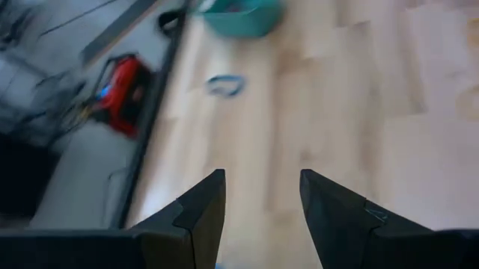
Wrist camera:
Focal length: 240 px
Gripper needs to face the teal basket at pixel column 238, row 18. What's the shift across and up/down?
left 17 millimeters, up 102 millimeters
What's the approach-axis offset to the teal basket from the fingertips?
330 millimeters
